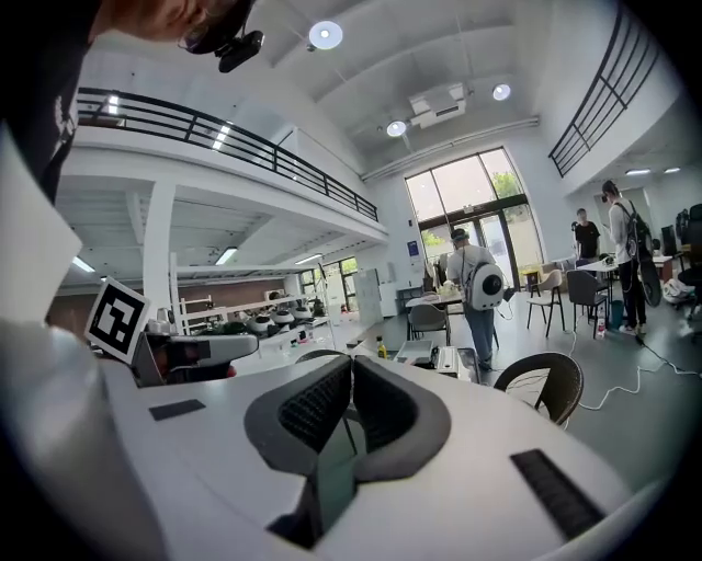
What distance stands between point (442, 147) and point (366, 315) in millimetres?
5877

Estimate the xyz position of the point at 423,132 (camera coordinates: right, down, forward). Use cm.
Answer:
(230.9, -467.1, 413.9)

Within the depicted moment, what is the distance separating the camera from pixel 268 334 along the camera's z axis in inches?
68.91

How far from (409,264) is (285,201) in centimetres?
406.9

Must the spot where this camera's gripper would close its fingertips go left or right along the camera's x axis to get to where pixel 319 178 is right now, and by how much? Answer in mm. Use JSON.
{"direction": "left", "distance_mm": 733}

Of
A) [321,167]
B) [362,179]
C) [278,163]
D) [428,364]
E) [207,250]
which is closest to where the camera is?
[428,364]

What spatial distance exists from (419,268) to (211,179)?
5179 millimetres

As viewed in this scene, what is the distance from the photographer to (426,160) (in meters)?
4.558

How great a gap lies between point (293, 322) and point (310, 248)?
2960 millimetres

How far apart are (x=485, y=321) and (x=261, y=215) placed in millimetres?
3637

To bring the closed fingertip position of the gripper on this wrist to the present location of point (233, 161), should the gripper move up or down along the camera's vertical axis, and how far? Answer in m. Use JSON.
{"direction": "up", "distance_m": 1.417}

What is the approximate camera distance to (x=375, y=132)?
4.337 metres

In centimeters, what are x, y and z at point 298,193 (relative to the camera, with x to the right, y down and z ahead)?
(-82.7, -126.4, 232.9)

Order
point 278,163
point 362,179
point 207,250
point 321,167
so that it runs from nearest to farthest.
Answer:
point 278,163 → point 207,250 → point 321,167 → point 362,179

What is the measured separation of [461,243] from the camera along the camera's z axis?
5.593 ft

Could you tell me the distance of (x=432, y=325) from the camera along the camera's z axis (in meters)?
1.928

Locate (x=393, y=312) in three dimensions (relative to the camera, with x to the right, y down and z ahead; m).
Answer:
(1.261, 1.167, 5.023)

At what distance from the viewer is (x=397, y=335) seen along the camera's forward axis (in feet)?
10.566

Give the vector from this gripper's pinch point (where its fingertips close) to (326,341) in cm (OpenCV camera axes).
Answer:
(-41.9, 100.7, 243.6)

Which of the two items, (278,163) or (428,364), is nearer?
(428,364)

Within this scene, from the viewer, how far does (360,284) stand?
221.39 inches

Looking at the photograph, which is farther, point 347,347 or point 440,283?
point 440,283

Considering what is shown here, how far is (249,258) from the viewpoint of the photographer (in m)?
4.734

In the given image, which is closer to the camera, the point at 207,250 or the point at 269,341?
the point at 269,341

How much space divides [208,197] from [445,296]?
3377mm

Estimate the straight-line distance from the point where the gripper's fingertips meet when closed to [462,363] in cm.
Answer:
98.5

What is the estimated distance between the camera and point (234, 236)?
303.9cm
